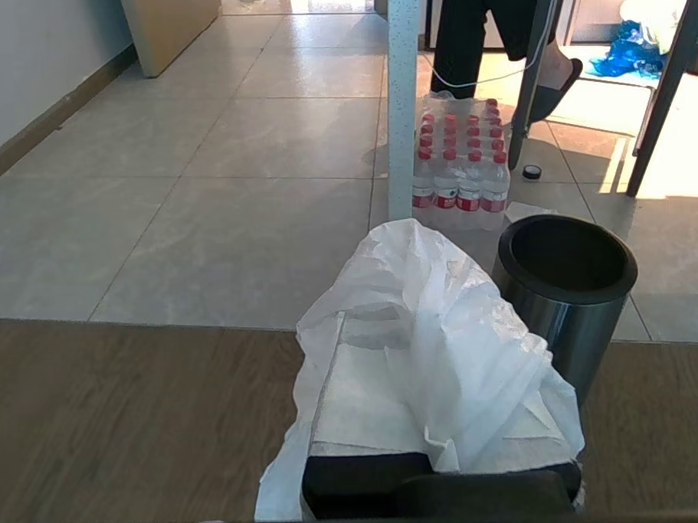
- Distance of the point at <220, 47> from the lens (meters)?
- about 2.579m
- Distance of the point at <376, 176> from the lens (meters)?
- about 1.571m
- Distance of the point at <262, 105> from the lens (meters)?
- about 2.010m
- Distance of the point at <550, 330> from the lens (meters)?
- about 0.740m
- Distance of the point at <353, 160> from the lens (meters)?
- about 1.652m
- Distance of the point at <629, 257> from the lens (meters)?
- about 0.759m
